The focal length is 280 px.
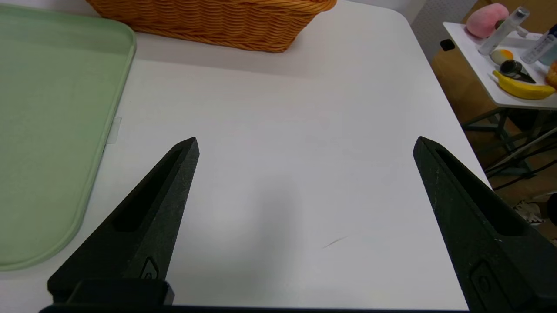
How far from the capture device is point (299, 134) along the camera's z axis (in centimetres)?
30.1

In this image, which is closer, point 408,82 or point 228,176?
point 228,176

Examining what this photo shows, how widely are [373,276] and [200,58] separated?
294 millimetres

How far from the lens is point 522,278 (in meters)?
0.067

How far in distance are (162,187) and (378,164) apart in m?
0.252

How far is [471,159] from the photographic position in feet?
1.101

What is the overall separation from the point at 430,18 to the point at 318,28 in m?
1.255

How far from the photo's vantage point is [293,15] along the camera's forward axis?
0.297m

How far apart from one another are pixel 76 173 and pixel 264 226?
0.516 ft

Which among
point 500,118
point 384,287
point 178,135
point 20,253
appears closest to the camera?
point 20,253

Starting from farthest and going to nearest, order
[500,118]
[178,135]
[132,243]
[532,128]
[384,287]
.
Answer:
[500,118], [532,128], [178,135], [384,287], [132,243]

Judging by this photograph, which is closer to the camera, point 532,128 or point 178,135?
point 178,135

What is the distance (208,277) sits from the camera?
0.206 metres

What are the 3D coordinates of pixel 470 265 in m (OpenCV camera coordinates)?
(0.059, 0.033, 0.087)

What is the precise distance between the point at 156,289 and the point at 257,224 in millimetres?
176

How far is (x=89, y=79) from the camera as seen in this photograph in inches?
10.95

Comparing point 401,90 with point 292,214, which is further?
point 401,90

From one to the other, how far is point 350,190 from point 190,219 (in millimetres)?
149

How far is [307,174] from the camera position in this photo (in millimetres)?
276

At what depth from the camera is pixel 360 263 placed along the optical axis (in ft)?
0.777

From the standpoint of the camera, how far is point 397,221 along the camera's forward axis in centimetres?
26.7

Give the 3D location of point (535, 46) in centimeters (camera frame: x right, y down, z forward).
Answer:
(89.4, -40.1, 99.2)

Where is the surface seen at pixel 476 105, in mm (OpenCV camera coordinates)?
(1216, -342, 1749)
